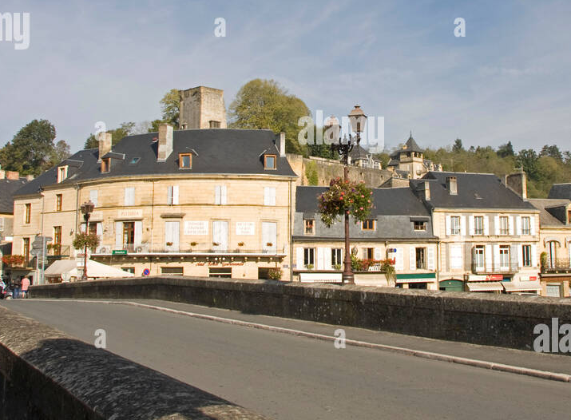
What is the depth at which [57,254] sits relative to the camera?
168ft

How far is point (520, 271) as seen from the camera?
2071 inches

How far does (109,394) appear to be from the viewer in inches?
152

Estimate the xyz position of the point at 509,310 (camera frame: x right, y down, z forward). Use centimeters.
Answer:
(357, 160, 1051)

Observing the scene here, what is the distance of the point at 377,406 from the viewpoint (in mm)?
7276

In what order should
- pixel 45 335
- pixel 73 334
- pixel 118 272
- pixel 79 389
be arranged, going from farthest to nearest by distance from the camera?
pixel 118 272, pixel 73 334, pixel 45 335, pixel 79 389

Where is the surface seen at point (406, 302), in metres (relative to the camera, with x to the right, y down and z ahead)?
(2.34, 1.76, 12.79)

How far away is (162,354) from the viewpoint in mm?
11260

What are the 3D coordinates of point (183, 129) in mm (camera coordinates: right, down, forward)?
(-8402, -6684, 55905)

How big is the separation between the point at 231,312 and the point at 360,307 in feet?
18.4

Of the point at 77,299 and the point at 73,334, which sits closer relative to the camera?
the point at 73,334

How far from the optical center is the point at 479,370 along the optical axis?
918 centimetres

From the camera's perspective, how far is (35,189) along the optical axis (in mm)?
56163

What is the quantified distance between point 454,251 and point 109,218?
25.9m

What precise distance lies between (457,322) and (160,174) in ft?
126

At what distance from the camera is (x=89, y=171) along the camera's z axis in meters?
52.8

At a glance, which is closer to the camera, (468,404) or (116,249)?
(468,404)

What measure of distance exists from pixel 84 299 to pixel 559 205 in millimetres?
43470

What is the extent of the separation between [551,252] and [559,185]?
15289mm

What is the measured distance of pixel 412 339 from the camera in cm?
1209

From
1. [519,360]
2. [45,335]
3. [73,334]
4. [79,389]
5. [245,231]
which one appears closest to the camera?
[79,389]

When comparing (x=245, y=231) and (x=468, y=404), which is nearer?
(x=468, y=404)

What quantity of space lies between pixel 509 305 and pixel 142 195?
132 feet
